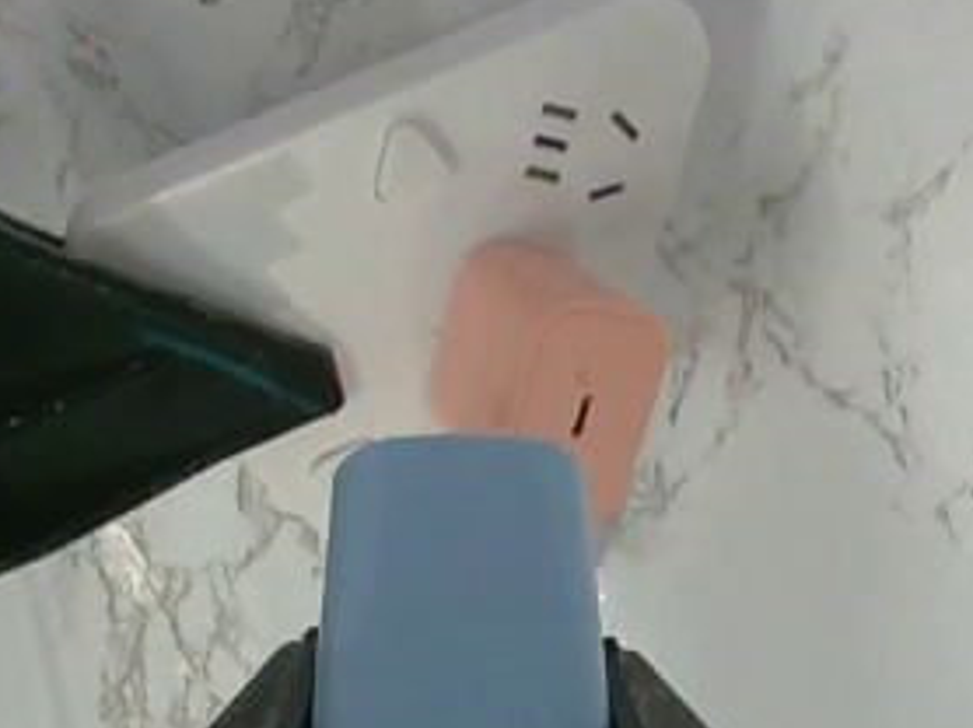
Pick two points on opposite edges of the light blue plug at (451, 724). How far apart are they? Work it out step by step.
Physical span: about 2.6 cm
Edge pixels: (313, 724), (607, 724)
Span in pixels = 607 - 313 = 294 px
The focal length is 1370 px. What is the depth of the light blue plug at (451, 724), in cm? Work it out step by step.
Distance from the camera = focal length * physical span / span in pixels = 1370 * 2.6 / 294 = 12.1 cm
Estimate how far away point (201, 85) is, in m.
0.338
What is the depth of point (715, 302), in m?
0.310
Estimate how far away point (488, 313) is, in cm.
25.9
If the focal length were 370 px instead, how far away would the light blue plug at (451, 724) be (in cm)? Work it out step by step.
Distance from the camera = focal length * physical span / span in pixels = 370 * 2.6 / 294 = 3.3 cm
